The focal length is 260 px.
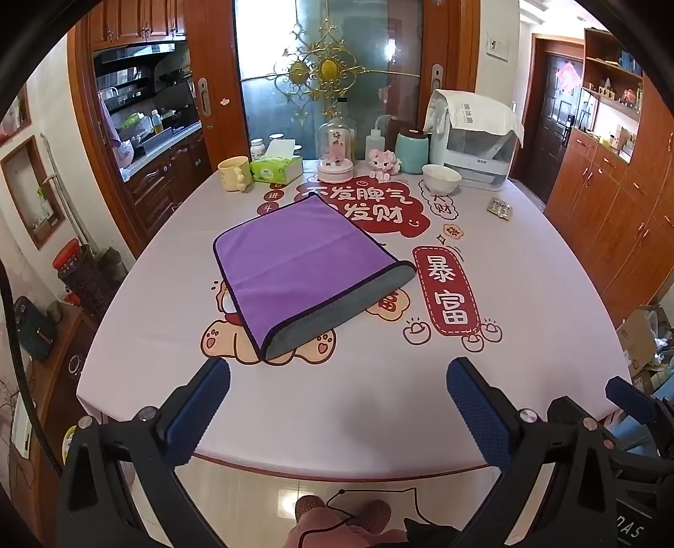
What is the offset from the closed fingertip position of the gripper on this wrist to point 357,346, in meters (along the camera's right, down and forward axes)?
(0.032, 0.053, 0.233)

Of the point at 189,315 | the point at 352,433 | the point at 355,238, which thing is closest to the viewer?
the point at 352,433

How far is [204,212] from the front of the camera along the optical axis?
0.631 meters

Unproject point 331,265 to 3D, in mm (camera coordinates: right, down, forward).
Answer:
(-7, -35, 467)

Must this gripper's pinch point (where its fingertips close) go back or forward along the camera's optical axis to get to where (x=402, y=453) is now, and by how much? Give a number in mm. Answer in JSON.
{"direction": "forward", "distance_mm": 130}

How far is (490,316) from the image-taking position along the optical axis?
1.274ft

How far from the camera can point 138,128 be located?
110.8 centimetres

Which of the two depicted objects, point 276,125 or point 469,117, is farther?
point 276,125

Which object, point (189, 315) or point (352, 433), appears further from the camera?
point (189, 315)

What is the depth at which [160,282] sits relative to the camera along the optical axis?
45.5 cm

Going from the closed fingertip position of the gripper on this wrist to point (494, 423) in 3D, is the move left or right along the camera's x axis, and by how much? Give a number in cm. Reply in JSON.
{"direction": "right", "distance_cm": 5.4}

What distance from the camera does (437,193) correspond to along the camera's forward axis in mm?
658

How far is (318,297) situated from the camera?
417 mm

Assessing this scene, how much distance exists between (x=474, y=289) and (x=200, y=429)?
469mm

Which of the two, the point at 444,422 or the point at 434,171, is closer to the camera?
the point at 444,422

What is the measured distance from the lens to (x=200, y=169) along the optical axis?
1.799 m

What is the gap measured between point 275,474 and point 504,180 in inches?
37.60

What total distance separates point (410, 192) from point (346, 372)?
0.537 meters

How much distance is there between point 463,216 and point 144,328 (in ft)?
2.495

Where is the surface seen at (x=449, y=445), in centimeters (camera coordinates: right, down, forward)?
(14.4, 20.3, 26.0)

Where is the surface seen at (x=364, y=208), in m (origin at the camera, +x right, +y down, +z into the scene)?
(0.070, -0.187, 0.610)

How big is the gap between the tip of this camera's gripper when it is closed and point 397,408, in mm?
224

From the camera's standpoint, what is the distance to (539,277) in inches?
17.63

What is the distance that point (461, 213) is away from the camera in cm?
60.5

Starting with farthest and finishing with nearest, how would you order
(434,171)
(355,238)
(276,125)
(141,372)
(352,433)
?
(276,125), (434,171), (355,238), (141,372), (352,433)

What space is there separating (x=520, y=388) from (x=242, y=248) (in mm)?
565

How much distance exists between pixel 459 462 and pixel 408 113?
94.4 centimetres
